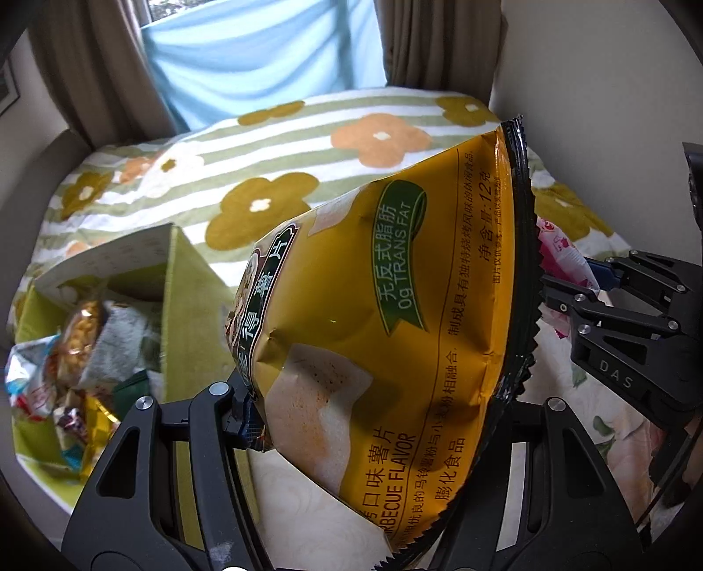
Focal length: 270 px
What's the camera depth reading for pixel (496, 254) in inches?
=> about 2.7 in
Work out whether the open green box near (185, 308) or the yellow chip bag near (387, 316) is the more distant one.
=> the open green box
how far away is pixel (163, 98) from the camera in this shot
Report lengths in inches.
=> about 33.1 in
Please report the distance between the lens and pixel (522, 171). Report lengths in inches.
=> about 2.5 in
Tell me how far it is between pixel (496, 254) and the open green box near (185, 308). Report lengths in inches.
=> about 7.7 in
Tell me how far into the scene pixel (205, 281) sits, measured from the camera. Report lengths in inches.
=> about 8.4 in
